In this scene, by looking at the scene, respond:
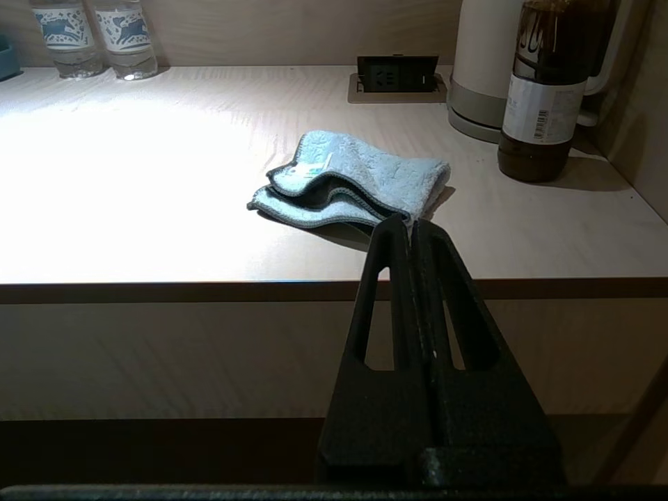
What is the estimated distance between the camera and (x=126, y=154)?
1.598 ft

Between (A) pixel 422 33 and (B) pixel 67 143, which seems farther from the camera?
(A) pixel 422 33

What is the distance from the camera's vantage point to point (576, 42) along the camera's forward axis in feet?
1.079

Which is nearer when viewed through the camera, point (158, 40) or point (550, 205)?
point (550, 205)

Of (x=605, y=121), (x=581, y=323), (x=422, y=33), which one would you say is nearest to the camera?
(x=581, y=323)

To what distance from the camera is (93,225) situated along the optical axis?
385 millimetres

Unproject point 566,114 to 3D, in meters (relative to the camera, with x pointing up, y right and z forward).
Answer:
(0.115, 0.196, 0.359)

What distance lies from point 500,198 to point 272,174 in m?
0.202

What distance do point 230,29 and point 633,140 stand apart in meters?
0.592

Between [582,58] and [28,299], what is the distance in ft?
1.479

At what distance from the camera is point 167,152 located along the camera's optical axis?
0.488m

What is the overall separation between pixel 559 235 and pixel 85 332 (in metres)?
0.371

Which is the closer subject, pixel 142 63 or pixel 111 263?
pixel 111 263

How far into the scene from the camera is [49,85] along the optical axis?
682mm

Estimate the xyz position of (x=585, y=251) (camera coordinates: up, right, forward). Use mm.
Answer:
(-1, 192, 323)

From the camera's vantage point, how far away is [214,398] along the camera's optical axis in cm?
39.2

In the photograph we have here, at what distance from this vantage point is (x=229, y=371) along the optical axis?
0.371 m

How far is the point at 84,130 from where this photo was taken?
21.24 inches

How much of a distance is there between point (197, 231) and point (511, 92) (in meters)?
0.290

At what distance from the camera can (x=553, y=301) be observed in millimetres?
313

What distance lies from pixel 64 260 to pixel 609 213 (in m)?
0.434

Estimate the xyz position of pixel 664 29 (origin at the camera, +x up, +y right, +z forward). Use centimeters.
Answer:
(18.1, 27.0, 33.8)

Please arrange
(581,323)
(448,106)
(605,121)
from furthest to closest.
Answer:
(448,106) > (605,121) > (581,323)
